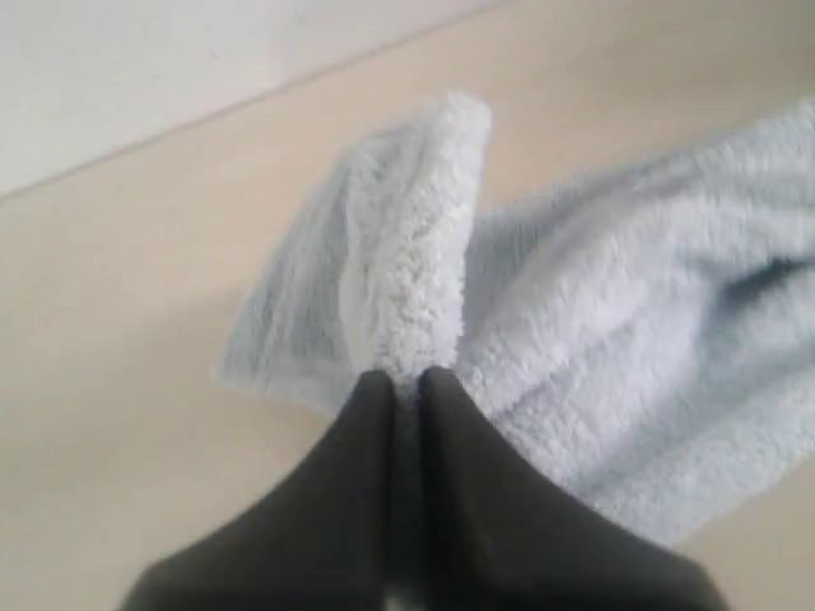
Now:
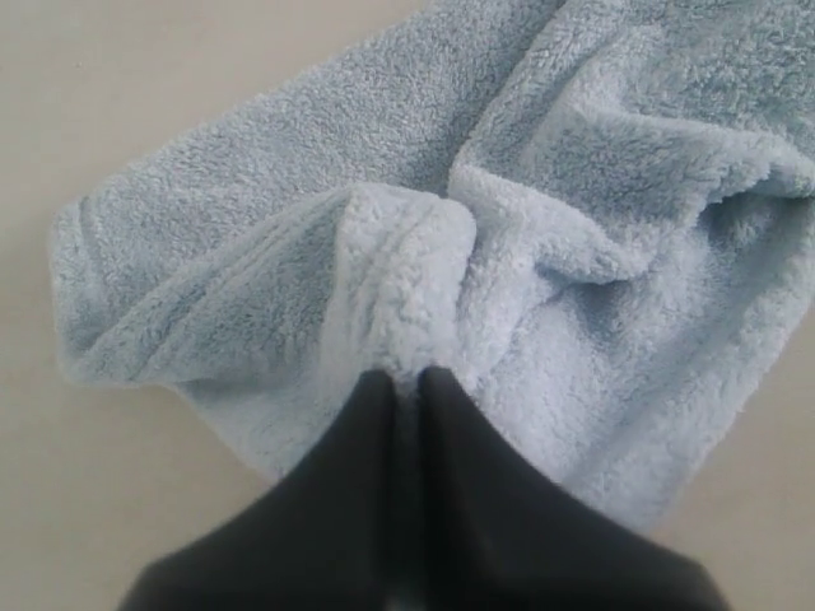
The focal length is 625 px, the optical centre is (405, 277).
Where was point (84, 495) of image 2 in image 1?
out of view
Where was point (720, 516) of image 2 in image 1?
out of view
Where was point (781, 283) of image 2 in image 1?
out of view
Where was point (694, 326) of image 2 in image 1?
out of view
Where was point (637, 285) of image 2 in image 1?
hidden
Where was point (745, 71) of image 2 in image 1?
out of view
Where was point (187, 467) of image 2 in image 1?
out of view
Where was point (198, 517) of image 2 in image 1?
out of view
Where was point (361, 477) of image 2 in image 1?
on the gripper
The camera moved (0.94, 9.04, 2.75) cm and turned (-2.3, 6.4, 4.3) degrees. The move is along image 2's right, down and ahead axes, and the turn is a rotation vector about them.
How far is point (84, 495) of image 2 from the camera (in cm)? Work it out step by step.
Same point in image 1: out of view, so can't triangulate
Depth by eye ≈ 26.7 cm
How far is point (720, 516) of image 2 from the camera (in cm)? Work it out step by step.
Same point in image 1: out of view, so can't triangulate
Depth by eye ≈ 22.2 cm
